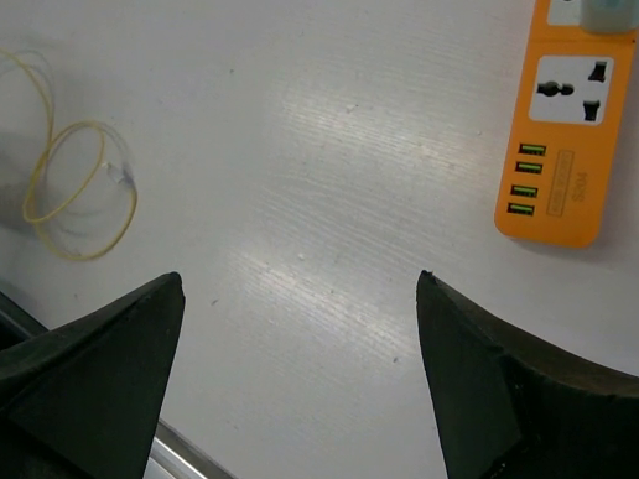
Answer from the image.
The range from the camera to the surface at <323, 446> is 0.329 meters.
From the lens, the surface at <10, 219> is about 0.498 meters away.
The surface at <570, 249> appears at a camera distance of 0.267 meters.
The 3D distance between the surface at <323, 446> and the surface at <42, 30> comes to 0.483 meters.
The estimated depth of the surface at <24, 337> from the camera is 0.475 meters.
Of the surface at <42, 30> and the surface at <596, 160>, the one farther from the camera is the surface at <42, 30>.
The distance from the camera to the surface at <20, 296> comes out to 0.484 meters.
